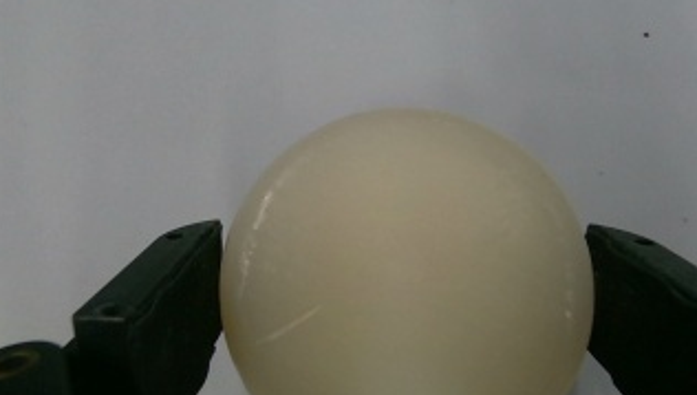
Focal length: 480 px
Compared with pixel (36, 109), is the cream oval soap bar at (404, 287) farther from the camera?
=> Nope
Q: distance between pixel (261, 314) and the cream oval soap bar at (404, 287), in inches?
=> 0.9 in
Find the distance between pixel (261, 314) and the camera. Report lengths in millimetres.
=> 78 mm
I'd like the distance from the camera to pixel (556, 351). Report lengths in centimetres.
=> 7.5 cm
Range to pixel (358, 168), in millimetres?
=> 80 mm
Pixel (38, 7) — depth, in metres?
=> 0.129 m
